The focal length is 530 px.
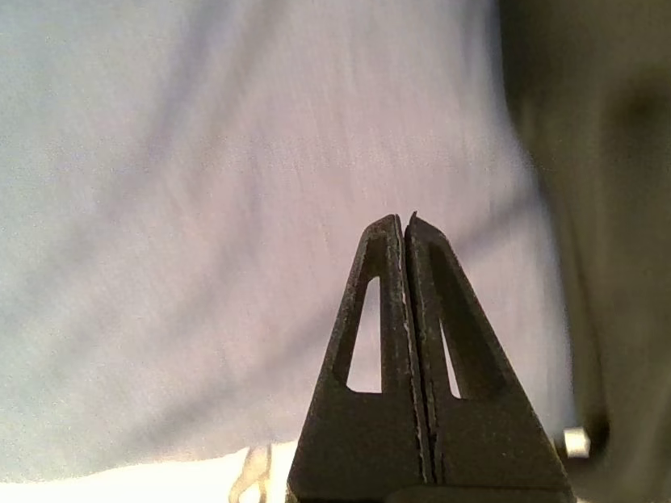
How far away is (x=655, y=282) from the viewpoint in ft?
0.780

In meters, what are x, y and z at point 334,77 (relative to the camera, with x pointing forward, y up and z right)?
(0.204, 0.068, 0.000)

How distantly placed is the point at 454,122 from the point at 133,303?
15.3 centimetres

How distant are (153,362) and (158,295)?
0.109 feet

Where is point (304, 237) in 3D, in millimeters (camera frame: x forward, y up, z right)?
(220, 6, -13)

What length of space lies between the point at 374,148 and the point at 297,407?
127 mm

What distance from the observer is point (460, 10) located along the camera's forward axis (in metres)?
0.203

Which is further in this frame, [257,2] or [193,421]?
[193,421]

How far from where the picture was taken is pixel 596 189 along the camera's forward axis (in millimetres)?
223

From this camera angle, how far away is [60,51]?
0.617 feet

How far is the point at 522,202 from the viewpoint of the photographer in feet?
0.752

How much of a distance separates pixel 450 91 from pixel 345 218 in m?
0.068

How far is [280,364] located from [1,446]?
13.6 centimetres

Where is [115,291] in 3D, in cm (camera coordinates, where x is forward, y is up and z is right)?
(21.6, -1.6, -8.9)

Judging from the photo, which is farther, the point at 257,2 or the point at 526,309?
the point at 526,309

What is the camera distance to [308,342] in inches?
9.26

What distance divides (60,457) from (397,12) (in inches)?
10.02

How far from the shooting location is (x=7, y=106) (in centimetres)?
19.0

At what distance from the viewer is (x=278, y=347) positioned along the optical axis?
234mm

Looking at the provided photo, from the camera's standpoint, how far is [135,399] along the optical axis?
0.788 feet
